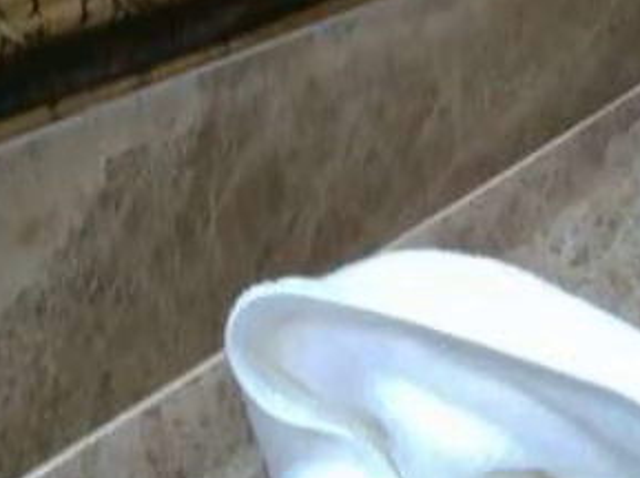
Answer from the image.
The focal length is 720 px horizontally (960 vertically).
**I'd like to know which is nearer the camera: pixel column 87, row 89 or pixel column 397, row 5.**
Pixel column 87, row 89

**I'd like to know which is nearer the camera: pixel column 7, row 78 or pixel column 452, row 140.**
Pixel column 7, row 78

**I'd like to know which is nearer the camera: pixel column 105, row 16 or pixel column 428, row 96.**
Pixel column 105, row 16

**I want to know how far pixel column 105, row 16 is from pixel column 87, row 89.**
2.7 centimeters

**Distance from pixel column 452, row 140 to pixel column 397, row 5?**
9.2 centimeters

**Please tell me the depth of pixel column 160, row 461 as seen from the camera.**
34.9 centimeters

